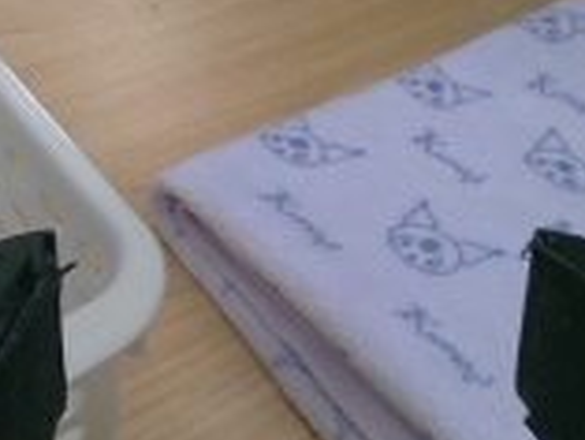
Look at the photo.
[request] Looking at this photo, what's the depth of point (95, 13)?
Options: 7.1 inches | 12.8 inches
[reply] 12.8 inches
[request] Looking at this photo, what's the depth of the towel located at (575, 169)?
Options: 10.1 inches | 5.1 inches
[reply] 10.1 inches
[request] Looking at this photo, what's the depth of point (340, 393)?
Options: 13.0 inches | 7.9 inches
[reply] 7.9 inches
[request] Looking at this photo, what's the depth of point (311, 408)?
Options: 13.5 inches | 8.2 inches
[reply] 8.2 inches
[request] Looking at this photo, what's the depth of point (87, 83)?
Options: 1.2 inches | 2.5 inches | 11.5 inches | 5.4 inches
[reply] 11.5 inches
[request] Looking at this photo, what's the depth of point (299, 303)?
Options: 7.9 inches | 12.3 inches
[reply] 7.9 inches
